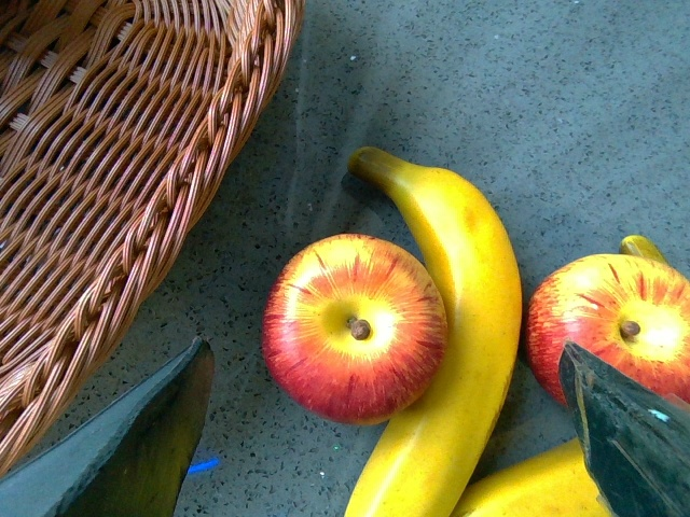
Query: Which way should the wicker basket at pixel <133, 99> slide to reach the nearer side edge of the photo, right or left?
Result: left
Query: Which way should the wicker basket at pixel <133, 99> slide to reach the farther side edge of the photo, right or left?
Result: right
